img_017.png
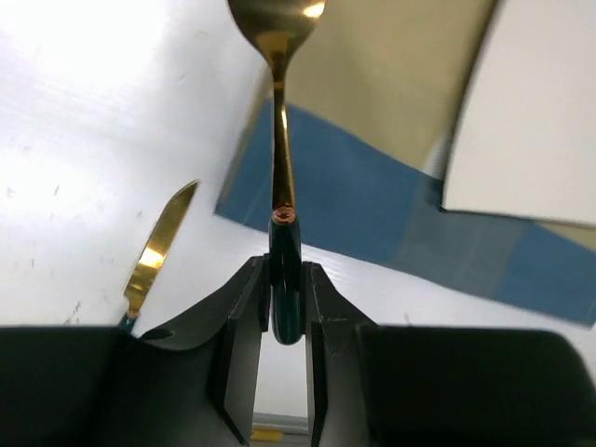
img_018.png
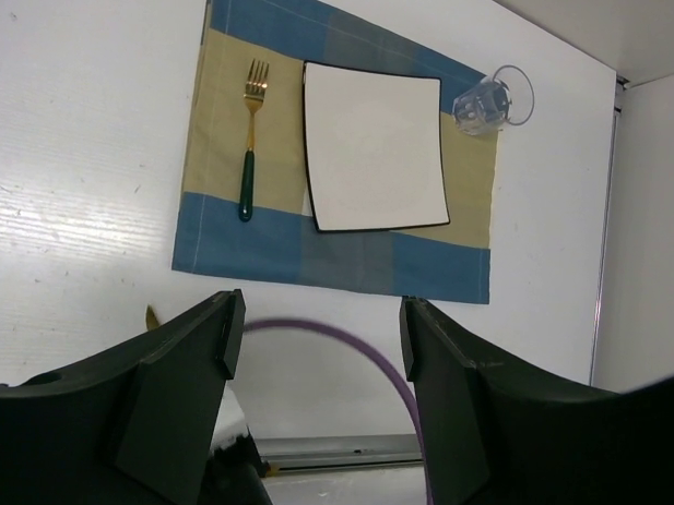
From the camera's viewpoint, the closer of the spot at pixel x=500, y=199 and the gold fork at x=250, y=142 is the gold fork at x=250, y=142.
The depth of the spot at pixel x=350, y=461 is 57.1 centimeters.
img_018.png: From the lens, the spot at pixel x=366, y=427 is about 58.4 centimeters away.
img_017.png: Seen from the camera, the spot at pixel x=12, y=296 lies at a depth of 25.2 centimeters.
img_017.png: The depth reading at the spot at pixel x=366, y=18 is 23.5 centimeters.
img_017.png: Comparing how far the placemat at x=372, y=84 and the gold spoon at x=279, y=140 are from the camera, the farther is the placemat.
